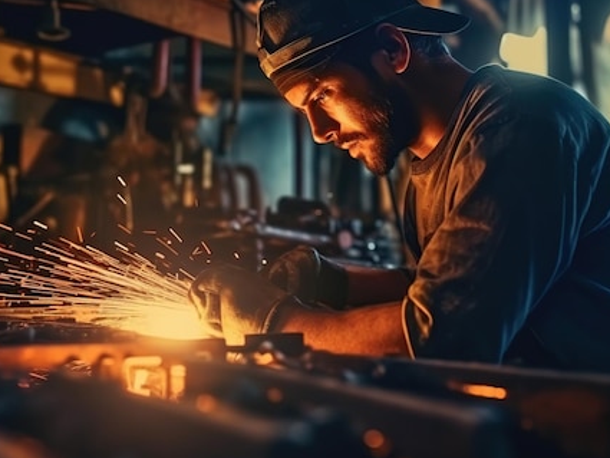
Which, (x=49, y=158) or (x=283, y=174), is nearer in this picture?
(x=49, y=158)

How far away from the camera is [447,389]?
124 cm

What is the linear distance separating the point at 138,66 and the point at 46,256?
156 cm

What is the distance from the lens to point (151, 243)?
4.04 meters

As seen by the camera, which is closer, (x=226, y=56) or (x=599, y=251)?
(x=599, y=251)

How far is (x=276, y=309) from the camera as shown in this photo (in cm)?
210

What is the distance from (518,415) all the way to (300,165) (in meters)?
4.91

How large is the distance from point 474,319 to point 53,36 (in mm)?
2702

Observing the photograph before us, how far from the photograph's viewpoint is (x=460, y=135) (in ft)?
7.10

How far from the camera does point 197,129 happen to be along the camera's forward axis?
5.20m

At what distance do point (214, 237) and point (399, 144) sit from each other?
60.2 inches

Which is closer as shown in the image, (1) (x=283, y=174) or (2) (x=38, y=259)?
(2) (x=38, y=259)

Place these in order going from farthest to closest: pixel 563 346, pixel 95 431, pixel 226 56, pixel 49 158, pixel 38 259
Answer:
pixel 226 56, pixel 49 158, pixel 38 259, pixel 563 346, pixel 95 431

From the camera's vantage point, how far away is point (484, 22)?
6682 millimetres

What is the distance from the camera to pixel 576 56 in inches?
304

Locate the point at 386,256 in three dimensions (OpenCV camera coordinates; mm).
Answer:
(480, 160, 4904)

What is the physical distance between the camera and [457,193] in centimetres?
200

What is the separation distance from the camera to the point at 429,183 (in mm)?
2362

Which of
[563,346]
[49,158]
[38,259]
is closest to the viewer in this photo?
[563,346]

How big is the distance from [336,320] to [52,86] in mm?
3108

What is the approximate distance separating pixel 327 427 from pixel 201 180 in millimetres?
3944

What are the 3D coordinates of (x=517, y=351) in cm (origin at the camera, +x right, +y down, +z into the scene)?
(51, 29, 201)

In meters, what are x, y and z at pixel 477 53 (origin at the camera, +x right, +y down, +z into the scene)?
(1.40, -1.42, 6.81)
